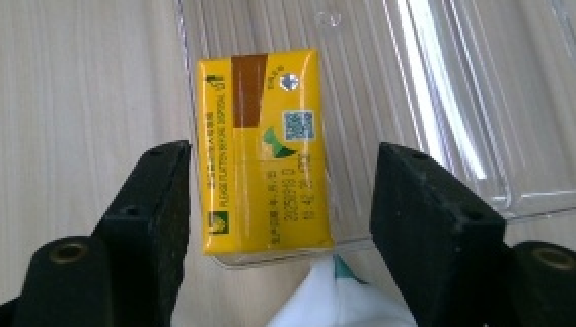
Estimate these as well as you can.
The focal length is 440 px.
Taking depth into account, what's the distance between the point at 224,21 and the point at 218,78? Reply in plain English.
Straight-line distance, the point at 224,21 to the point at 218,78: 0.138 meters.
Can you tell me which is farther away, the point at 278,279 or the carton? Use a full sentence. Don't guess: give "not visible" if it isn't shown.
Between the point at 278,279 and the carton, the object deeper in the scene is the point at 278,279.
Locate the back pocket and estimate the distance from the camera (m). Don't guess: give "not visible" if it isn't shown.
not visible
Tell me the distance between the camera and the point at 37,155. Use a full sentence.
The distance from the camera to the point at 37,155 is 0.250 meters.
